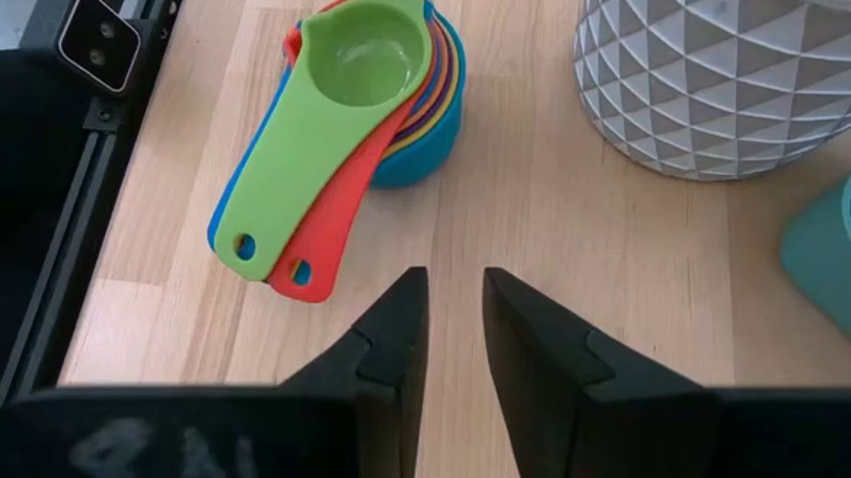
Distance from the claw tips to the teal basket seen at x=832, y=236 is estimated at 16 centimetres.
